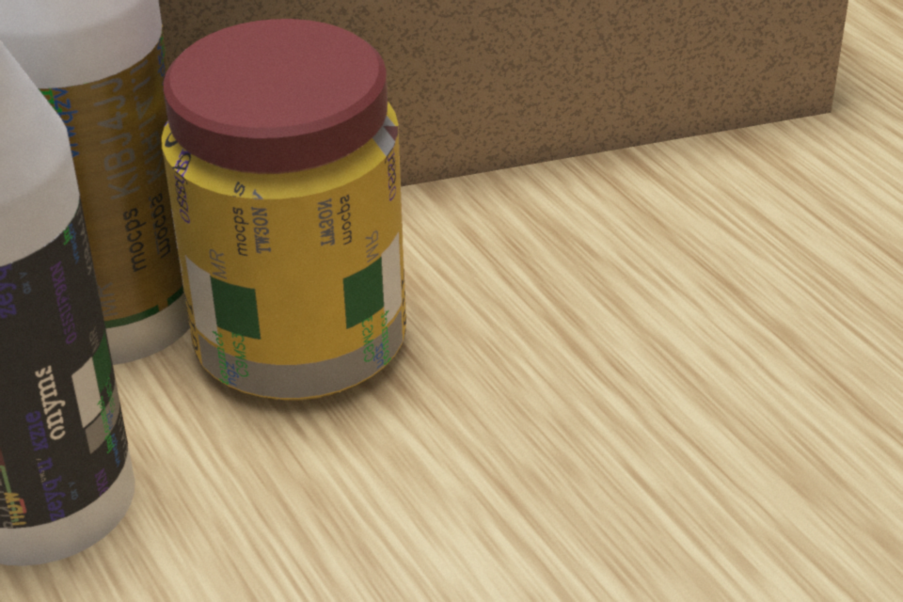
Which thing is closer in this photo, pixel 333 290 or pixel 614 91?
pixel 333 290

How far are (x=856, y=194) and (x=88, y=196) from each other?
0.271 meters

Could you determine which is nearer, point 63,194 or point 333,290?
point 63,194

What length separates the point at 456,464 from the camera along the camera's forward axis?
1.558 ft

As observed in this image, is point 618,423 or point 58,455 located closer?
point 58,455

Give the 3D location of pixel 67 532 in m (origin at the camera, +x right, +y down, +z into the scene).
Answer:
(-0.105, 0.063, 0.444)

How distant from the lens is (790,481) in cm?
46.7

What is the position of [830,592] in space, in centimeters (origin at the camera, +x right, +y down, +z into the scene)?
(10.1, 7.8, 43.5)

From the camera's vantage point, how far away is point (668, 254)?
551mm

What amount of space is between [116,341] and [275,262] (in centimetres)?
7.8

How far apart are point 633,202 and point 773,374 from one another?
99 mm

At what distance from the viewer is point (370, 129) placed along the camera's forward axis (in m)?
0.450

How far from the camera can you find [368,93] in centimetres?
44.6

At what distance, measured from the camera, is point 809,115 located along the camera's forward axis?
2.022 ft

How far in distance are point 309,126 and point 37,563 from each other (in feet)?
0.465

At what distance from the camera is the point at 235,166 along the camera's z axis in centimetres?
44.0

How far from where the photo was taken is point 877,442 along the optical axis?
0.479 metres

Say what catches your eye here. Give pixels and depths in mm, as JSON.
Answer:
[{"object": "jar", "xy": [286, 207], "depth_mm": 444}]
